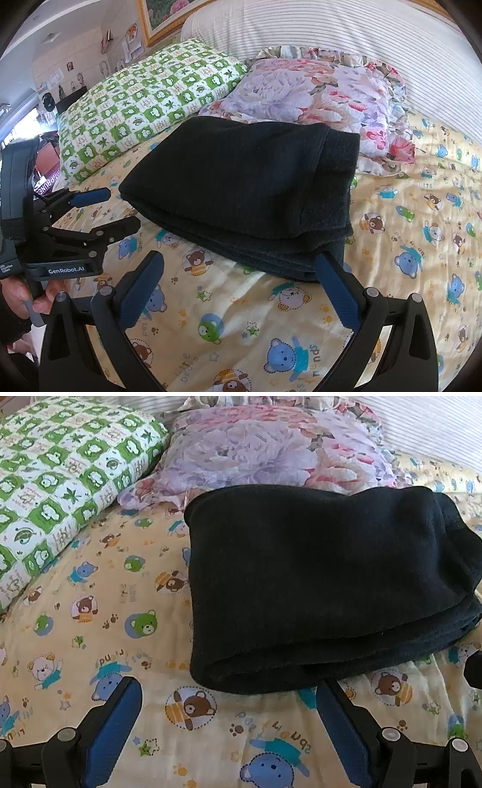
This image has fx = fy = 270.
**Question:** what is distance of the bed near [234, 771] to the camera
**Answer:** Somewhere near 4.5 inches.

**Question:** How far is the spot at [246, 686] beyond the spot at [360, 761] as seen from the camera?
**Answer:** Just about 3.0 inches.

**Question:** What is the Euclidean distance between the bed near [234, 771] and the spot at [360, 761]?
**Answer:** It comes to 3.0 inches.

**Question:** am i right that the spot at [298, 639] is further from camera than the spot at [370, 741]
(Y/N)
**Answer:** Y

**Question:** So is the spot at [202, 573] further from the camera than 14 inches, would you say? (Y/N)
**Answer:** N

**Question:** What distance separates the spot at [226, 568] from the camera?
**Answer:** 5.6 inches or so.

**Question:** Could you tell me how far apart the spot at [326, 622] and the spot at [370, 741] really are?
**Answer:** Looks like 2.5 inches.

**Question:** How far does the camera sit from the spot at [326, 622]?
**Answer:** Estimated at 4.9 inches.

